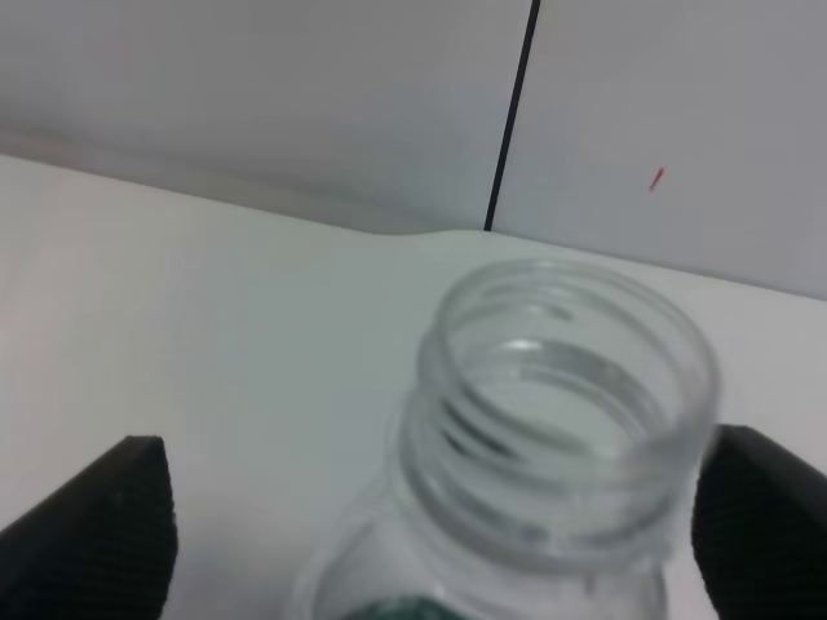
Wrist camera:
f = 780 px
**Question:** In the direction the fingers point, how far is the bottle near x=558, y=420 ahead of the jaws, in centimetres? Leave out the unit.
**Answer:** 17.5

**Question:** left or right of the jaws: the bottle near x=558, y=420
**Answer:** right

